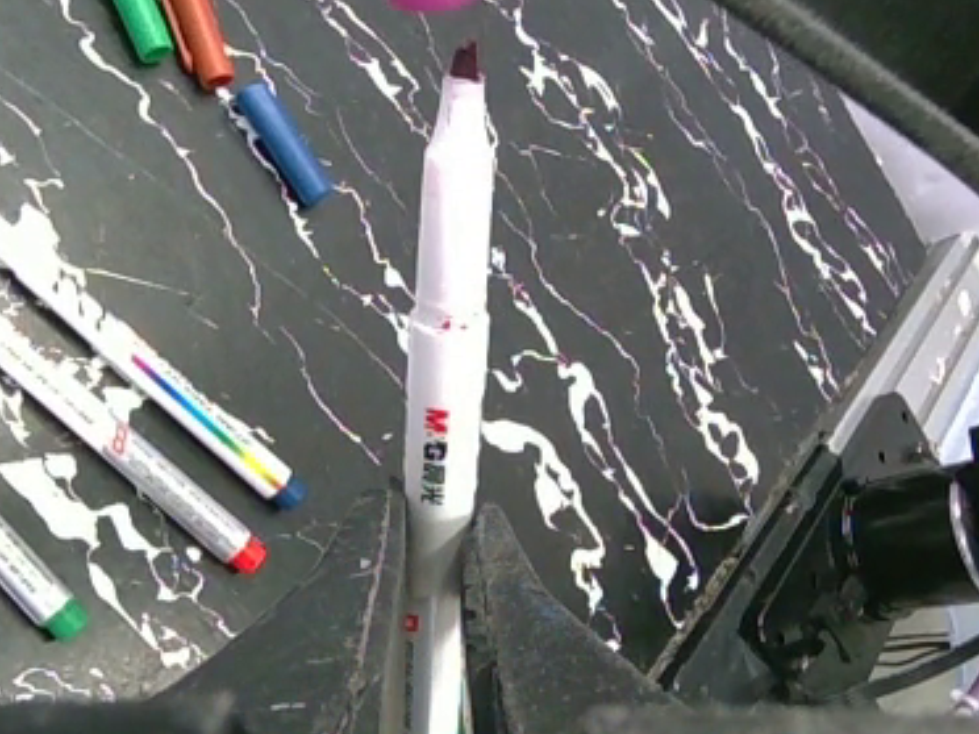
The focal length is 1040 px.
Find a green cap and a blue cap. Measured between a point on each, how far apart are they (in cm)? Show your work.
Green cap: at (72, 619), depth ≈ 25.3 cm
Blue cap: at (282, 140), depth ≈ 33.4 cm
Difference in the image plane ≈ 14.3 cm
Depth difference = 33.4 - 25.3 = 8.1 cm
Distance = √(difference in the image plane² + depth difference²) = √(14.3² + 8.1²) = 16.4 cm
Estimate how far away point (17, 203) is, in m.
0.282
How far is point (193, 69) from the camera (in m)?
0.327
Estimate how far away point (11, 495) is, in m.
0.260
